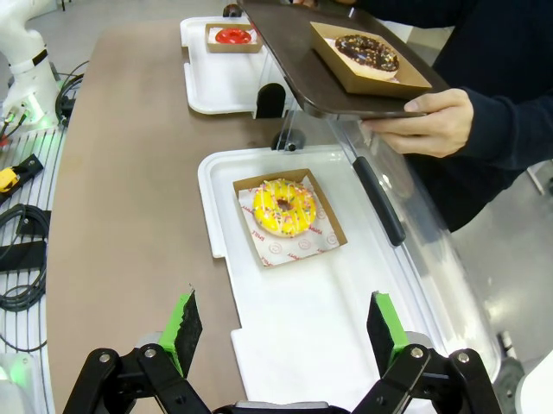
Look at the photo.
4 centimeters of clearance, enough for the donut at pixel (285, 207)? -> No
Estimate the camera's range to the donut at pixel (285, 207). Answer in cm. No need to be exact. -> The range from the camera to the donut at pixel (285, 207) is 45 centimeters.
